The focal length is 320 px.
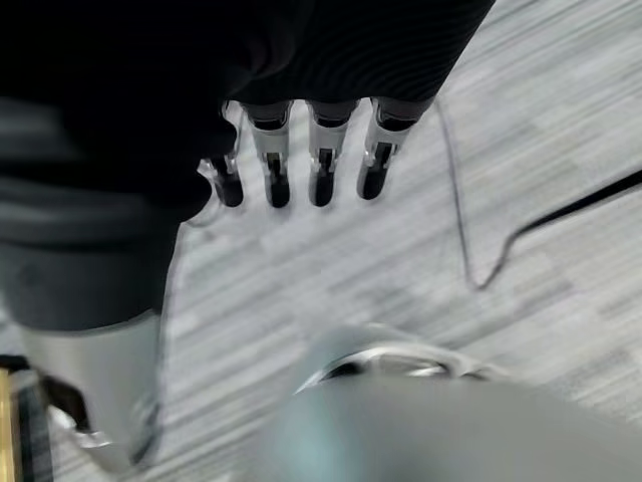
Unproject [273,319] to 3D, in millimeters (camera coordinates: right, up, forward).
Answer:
(-67, -130, 644)

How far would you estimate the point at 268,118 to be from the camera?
12.1 cm

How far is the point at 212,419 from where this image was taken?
0.63 metres

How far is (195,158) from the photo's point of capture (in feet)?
0.21

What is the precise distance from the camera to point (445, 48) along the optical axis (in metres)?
0.07

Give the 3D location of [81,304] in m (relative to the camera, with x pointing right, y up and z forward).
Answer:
(-0.056, -0.012, 0.079)

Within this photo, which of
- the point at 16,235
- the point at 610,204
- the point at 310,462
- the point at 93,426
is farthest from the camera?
the point at 610,204

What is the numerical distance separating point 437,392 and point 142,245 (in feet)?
0.61

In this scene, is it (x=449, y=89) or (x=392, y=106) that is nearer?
(x=392, y=106)

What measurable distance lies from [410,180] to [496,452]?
571 mm

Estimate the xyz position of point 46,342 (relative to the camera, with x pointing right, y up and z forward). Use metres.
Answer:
(-0.066, -0.022, 0.081)

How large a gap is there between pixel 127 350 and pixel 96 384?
0.01 metres

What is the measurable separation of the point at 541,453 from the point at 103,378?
0.21m

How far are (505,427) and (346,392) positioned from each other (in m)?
0.09

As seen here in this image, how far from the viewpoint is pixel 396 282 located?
23.44 inches

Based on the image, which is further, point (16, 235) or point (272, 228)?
point (272, 228)

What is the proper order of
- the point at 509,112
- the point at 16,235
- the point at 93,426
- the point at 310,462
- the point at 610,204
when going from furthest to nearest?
the point at 509,112, the point at 610,204, the point at 310,462, the point at 93,426, the point at 16,235

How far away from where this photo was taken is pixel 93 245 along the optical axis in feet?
0.21

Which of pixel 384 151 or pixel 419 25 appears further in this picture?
pixel 384 151

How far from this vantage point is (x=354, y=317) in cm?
59.7

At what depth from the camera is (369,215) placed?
65.5 cm

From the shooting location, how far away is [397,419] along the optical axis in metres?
0.16
